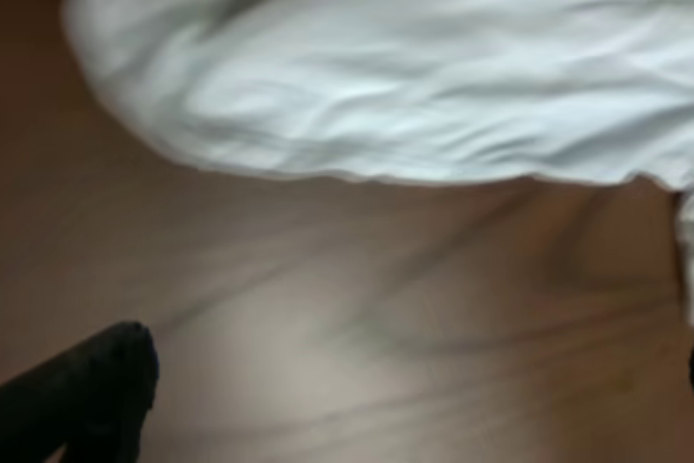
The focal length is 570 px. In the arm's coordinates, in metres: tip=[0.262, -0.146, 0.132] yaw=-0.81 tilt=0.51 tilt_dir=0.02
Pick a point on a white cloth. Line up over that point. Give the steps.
White cloth: pixel (600, 7)
Spot straight below the gripper: (298, 202)
Error right in the image ≈ 0.139 m
Error up in the image ≈ 0.085 m
Image right, in the arm's axes = (cos(yaw), sin(yaw)) = (cos(-0.81), sin(-0.81)) = (0.689, -0.724)
Image up, in the arm's axes = (-sin(yaw), cos(yaw)) = (0.724, 0.689)
Move = error right × image right + error up × image up = 0.139 × (0.689, -0.724) + 0.085 × (0.724, 0.689) = (0.157, -0.042) m
New position = tip + move = (0.262, -0.146) + (0.157, -0.042) = (0.419, -0.188) m
Length of the move = √(0.157² + (-0.042)²) = 0.163 m
Lined up before moving (within 0.02 m)? 0.163 ≥ 0.02, so no
